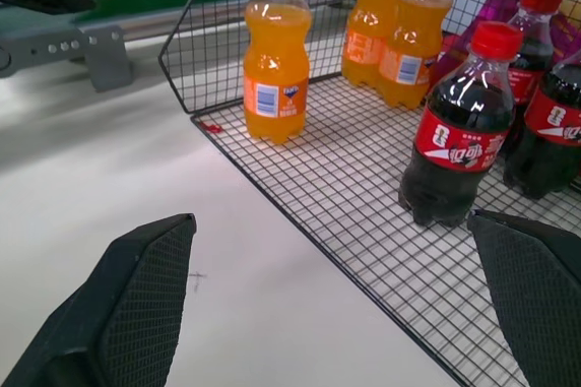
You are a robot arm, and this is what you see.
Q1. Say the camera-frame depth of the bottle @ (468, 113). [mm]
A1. approximately 264 mm

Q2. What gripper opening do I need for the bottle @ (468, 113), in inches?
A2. approximately 2.3 in

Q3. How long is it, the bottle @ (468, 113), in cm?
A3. approximately 15.5 cm

